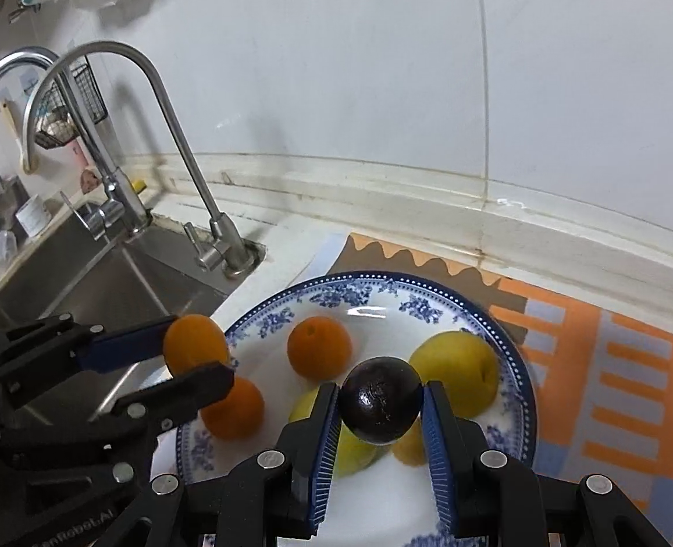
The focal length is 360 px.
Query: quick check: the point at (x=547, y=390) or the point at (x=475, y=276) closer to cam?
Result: point at (x=547, y=390)
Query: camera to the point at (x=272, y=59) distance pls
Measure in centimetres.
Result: 27.2
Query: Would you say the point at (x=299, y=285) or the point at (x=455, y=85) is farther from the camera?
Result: point at (x=299, y=285)
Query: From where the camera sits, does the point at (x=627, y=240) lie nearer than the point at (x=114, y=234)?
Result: Yes.
